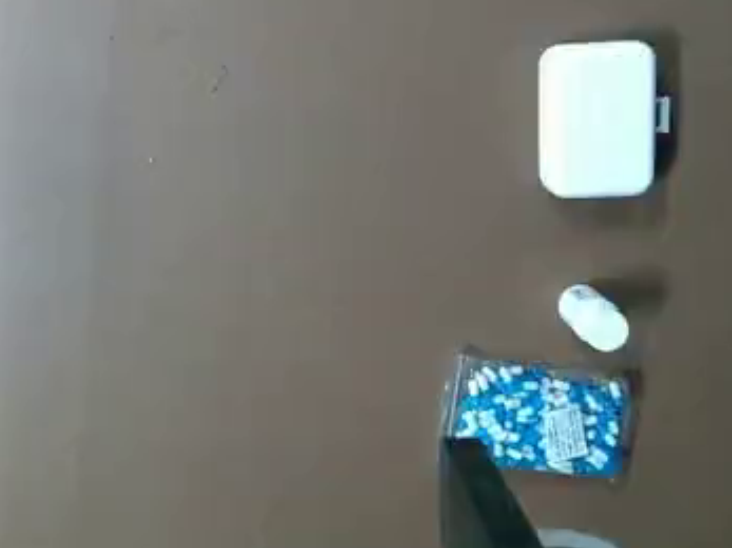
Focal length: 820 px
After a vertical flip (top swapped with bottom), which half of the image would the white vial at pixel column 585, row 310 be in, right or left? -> Right
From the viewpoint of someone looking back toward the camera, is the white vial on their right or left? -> Left
